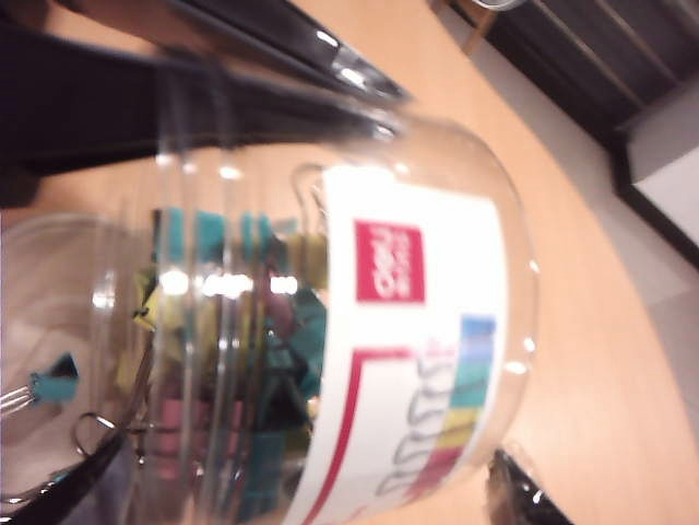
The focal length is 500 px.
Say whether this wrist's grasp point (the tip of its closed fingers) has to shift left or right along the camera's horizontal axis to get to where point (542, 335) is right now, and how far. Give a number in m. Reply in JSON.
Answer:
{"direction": "right", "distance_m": 0.186}

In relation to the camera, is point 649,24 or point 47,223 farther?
point 649,24

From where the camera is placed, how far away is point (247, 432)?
0.272ft

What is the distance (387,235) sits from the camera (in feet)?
0.287

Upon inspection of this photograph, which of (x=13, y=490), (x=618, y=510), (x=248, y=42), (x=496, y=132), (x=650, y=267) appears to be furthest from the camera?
(x=650, y=267)

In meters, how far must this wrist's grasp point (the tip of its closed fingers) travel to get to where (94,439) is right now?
0.152

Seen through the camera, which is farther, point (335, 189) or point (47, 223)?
point (47, 223)

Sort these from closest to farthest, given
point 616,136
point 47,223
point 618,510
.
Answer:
1. point 47,223
2. point 618,510
3. point 616,136

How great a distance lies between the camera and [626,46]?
2889 millimetres

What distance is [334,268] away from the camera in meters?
0.084

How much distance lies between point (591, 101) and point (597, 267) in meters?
2.972

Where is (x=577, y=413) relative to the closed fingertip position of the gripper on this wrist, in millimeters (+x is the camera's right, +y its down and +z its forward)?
(208, 101, 354)

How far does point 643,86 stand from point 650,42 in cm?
27.2

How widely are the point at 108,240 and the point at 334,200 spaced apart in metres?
0.182

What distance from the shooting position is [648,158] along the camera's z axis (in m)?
2.871

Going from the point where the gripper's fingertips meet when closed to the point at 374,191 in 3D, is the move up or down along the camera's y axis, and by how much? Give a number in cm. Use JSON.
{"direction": "up", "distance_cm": 5.0}

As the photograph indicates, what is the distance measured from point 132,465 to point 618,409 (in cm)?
51.3

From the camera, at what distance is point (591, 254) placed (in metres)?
0.621

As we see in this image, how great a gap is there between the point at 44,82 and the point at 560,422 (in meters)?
0.450

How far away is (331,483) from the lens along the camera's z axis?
0.090m

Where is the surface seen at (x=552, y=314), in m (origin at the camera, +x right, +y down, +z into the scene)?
(0.197, 0.054, 0.500)

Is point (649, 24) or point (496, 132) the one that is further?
point (649, 24)

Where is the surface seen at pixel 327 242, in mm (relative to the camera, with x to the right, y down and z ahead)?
(-5, -3, 85)

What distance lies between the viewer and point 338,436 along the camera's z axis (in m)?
0.085

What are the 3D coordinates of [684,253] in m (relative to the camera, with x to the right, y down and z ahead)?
(2.055, -0.048, 3.121)

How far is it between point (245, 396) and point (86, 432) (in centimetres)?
16.2

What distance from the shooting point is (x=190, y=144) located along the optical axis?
82 millimetres
